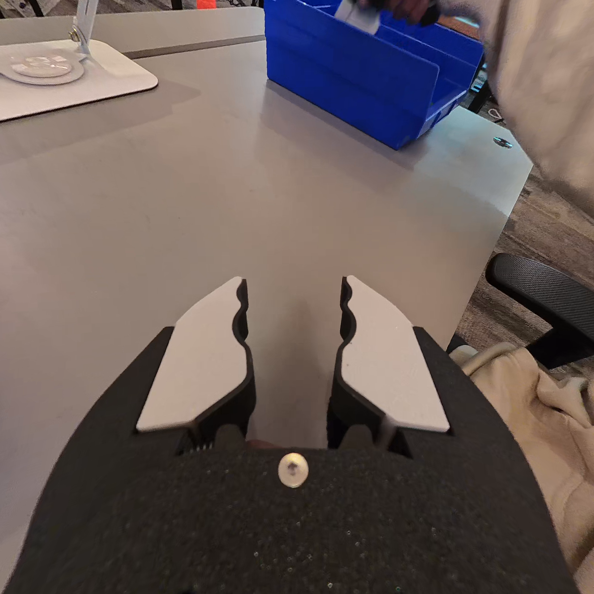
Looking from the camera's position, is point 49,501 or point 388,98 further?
point 388,98

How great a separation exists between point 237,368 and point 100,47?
1.871 feet

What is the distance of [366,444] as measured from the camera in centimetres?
5.6

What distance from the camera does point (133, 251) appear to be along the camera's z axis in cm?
21.0

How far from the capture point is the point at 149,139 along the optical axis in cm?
29.1

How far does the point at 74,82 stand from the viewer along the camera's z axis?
31.7cm

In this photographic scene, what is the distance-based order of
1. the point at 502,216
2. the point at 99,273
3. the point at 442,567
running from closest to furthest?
the point at 442,567
the point at 99,273
the point at 502,216

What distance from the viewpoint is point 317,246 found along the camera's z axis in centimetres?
25.0

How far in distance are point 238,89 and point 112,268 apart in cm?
36.6

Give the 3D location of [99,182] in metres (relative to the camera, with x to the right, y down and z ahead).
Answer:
(-0.192, -0.111, 0.243)

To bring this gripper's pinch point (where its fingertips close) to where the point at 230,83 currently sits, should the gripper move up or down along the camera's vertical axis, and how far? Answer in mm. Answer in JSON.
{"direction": "up", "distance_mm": 333}

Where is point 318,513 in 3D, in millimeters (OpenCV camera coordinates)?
(4, 38, 43)

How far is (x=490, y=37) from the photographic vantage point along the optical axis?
0.296 m

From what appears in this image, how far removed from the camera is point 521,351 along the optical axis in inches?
12.32

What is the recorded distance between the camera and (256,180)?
0.287m

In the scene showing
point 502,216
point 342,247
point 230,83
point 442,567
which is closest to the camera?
point 442,567

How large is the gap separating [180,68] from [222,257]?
1.270 feet

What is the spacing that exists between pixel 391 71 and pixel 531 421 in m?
0.440

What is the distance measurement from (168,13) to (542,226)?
2270mm

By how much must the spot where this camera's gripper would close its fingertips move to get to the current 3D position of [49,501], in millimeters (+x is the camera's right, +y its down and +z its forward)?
(-46, 49, -95)

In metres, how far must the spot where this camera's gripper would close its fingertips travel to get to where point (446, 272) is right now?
0.200

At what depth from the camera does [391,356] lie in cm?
7.9

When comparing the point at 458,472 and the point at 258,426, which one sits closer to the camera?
the point at 458,472

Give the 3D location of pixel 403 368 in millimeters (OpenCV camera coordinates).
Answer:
(32, 22, 75)

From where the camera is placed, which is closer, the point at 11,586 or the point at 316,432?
the point at 11,586

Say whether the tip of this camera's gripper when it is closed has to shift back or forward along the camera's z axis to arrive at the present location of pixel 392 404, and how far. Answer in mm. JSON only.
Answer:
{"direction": "back", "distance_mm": 78}

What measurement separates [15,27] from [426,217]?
0.651 metres
